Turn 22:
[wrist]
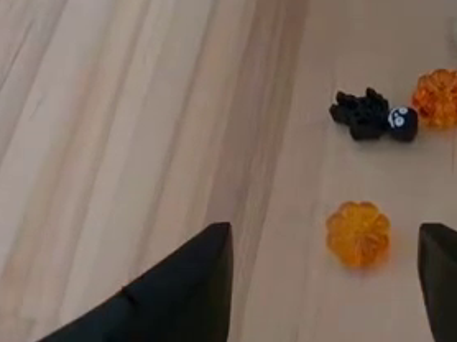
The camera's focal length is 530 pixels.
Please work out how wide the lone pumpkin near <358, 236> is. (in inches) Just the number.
0.9
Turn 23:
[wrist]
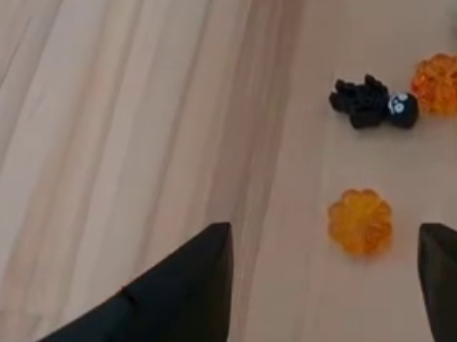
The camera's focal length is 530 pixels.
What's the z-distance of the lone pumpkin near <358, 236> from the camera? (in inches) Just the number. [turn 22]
7.3
